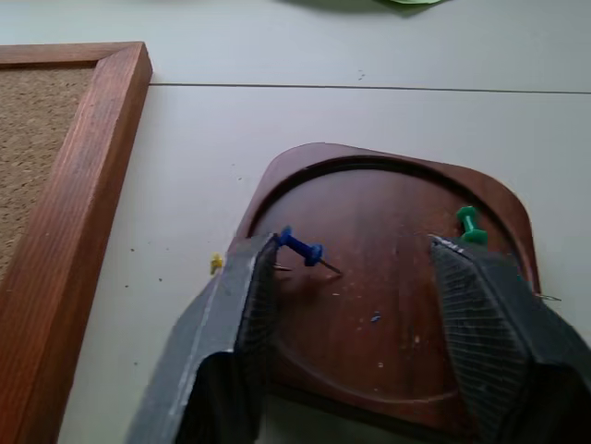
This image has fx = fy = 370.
What distance is the small reddish-brown rounded tray at (388, 343) from the camera at?
10 cm

For this photo, is the surface at (305, 361) or the green pushpin at (470, 225) closer to the camera?
the surface at (305, 361)

Say which is nearer to the lens: the surface at (355, 428) or the surface at (304, 218).
the surface at (355, 428)

What is the distance between the camera and the blue pushpin at (304, 251)?
11 cm

How long would a straight line from the green pushpin at (470, 225) to the surface at (87, 286) be?
13 cm

Kindly provide the distance between the small reddish-brown rounded tray at (388, 343) and the blue pushpin at (304, 251).
4 cm

Report the depth difference of the surface at (87, 286) with respect to the surface at (494, 380).
5 cm

